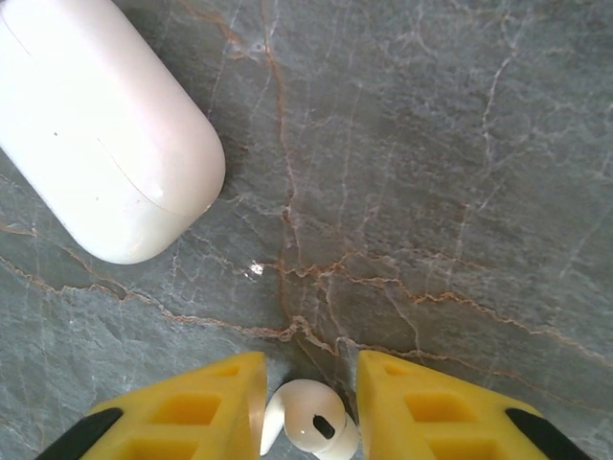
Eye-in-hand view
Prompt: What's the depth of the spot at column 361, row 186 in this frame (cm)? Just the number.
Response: 8.2

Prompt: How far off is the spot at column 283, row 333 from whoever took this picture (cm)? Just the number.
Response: 9.7

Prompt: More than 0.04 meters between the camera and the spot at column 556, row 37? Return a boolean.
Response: True

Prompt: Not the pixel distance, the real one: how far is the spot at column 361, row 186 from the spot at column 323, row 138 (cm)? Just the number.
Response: 1.3

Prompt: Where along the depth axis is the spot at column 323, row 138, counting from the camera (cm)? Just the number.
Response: 8.2

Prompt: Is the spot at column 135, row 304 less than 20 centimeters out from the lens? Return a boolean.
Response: True

